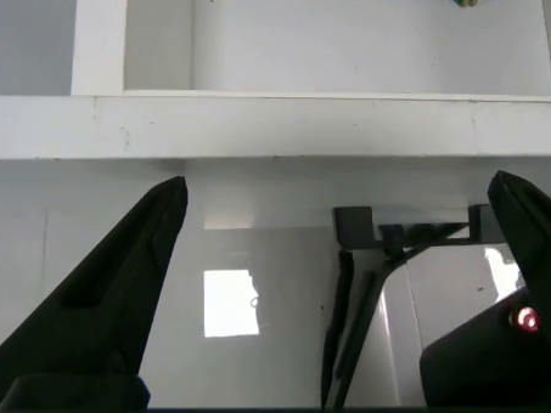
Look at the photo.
Q: Please report the distance between the lens and point (43, 270). [mm]
A: Around 601 mm.
Q: Along the viewing direction, how far away is point (170, 293)? [mm]
A: 619 mm, roughly.
Q: distance point (467, 282) and point (43, 270)
[mm]
A: Close to 577 mm.
Q: Can you measure point (175, 293) to point (170, 293)? [mm]
A: Estimated: 8 mm.
Q: How distant is point (528, 12) from point (314, 18)? [mm]
A: ~171 mm
